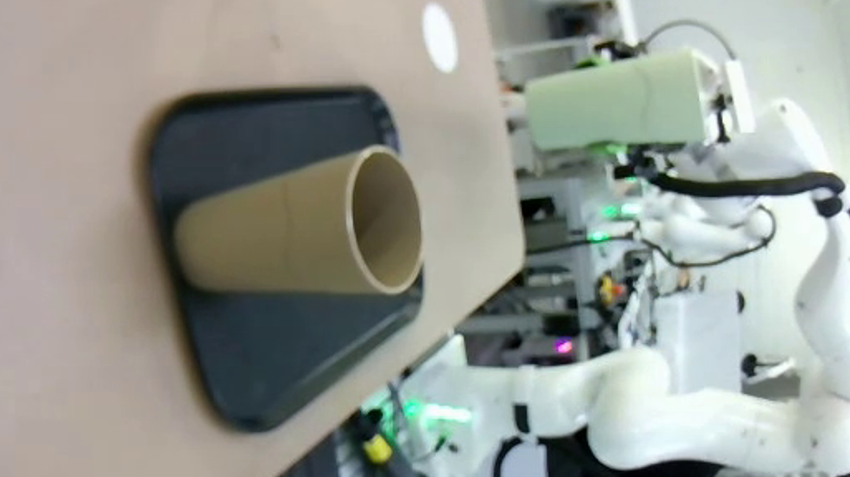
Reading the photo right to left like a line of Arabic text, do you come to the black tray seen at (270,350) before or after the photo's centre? after
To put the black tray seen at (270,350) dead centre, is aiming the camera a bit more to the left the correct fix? yes
